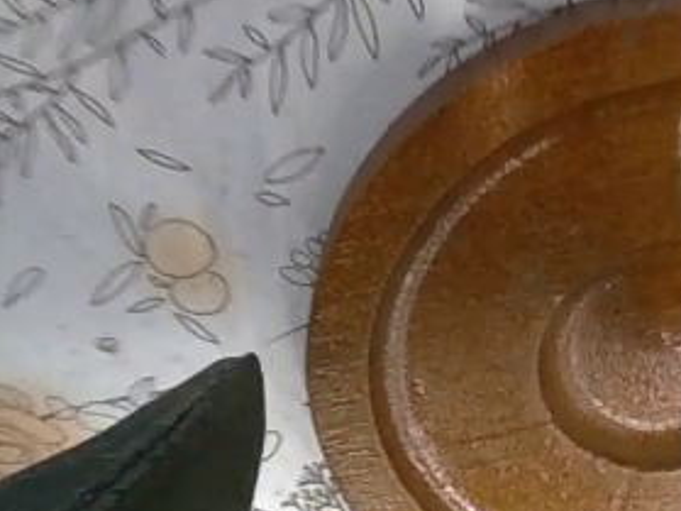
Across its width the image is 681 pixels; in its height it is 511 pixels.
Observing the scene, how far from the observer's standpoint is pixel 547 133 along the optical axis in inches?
5.38

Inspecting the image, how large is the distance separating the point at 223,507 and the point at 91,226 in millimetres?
48

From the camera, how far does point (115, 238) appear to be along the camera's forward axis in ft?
0.518

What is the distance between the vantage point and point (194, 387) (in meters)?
0.132

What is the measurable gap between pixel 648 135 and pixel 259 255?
59 mm

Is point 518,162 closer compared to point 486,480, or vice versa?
point 518,162

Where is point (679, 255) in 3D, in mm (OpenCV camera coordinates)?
(48, 0, 145)

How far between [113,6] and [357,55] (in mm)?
32

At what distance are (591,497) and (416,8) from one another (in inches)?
3.20

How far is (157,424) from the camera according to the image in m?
0.118

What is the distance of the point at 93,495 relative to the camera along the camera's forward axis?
0.318 feet

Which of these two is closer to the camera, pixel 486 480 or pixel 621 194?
pixel 621 194

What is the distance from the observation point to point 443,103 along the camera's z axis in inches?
5.39

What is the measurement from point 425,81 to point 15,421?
0.282 feet

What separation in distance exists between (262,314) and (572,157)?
5.4 cm

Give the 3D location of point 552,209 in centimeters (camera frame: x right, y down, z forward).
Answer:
(2.9, -0.6, 14.2)

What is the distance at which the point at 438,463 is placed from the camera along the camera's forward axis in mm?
163

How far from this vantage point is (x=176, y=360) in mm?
167

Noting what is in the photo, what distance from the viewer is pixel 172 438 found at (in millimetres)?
112

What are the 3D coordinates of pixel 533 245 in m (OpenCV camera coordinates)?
(0.027, -0.001, 0.145)
